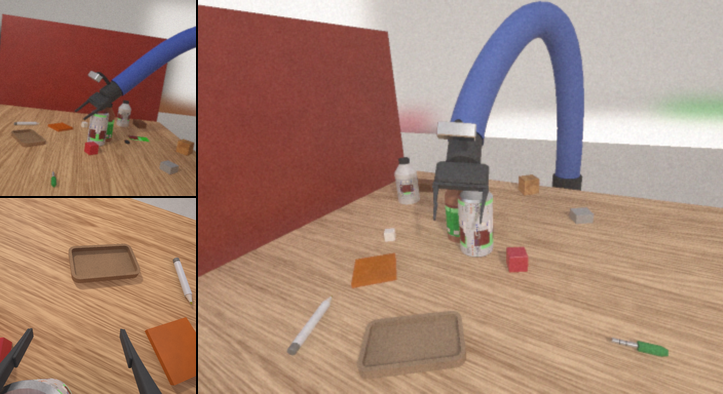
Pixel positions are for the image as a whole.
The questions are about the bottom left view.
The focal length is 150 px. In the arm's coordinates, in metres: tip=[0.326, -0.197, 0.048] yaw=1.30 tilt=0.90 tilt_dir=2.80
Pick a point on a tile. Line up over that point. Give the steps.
Tile: at (175, 349)
Spot straight below the gripper: (74, 349)
Offset right in the picture ≈ 0.149 m
Offset up in the picture ≈ 0.003 m
Picture right, in the arm's axes = (cos(yaw), sin(yaw)) = (cos(1.30), sin(1.30)) = (0.267, 0.964)
Picture up, in the arm's axes = (-sin(yaw), cos(yaw)) = (-0.964, 0.267)
Move = offset right × picture right + offset up × picture up = 0.149 × (0.267, 0.964) + 0.003 × (-0.964, 0.267) = (0.037, 0.144) m
Goal = tip + move = (0.326, -0.197) + (0.037, 0.144) = (0.363, -0.053) m
Distance to move = √(0.037² + 0.144²) = 0.149 m
Lined up before the move (within 0.02 m)? 0.149 ≥ 0.02, so no
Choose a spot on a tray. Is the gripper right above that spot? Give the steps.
Tray: at (102, 262)
Spot straight below the gripper: (74, 349)
Offset right in the picture ≈ 0.047 m
Offset up in the picture ≈ 0.164 m
Picture right, in the arm's axes = (cos(yaw), sin(yaw)) = (cos(1.30), sin(1.30)) = (0.267, 0.964)
Picture up, in the arm's axes = (-sin(yaw), cos(yaw)) = (-0.964, 0.267)
Move = offset right × picture right + offset up × picture up = 0.047 × (0.267, 0.964) + 0.164 × (-0.964, 0.267) = (-0.146, 0.089) m
Goal = tip + move = (0.326, -0.197) + (-0.146, 0.089) = (0.180, -0.108) m
Distance to move = √((-0.146)² + 0.089²) = 0.171 m
Lined up (within 0.02 m)? 0.171 ≥ 0.02, so no
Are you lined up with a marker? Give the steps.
Marker: at (183, 279)
Spot straight below the gripper: (74, 349)
Offset right in the picture ≈ 0.202 m
Offset up in the picture ≈ 0.129 m
Picture right, in the arm's axes = (cos(yaw), sin(yaw)) = (cos(1.30), sin(1.30)) = (0.267, 0.964)
Picture up, in the arm's axes = (-sin(yaw), cos(yaw)) = (-0.964, 0.267)
Move = offset right × picture right + offset up × picture up = 0.202 × (0.267, 0.964) + 0.129 × (-0.964, 0.267) = (-0.070, 0.229) m
Goal = tip + move = (0.326, -0.197) + (-0.070, 0.229) = (0.256, 0.032) m
Distance to move = √((-0.070)² + 0.229²) = 0.239 m
Lined up (within 0.02 m)? 0.239 ≥ 0.02, so no
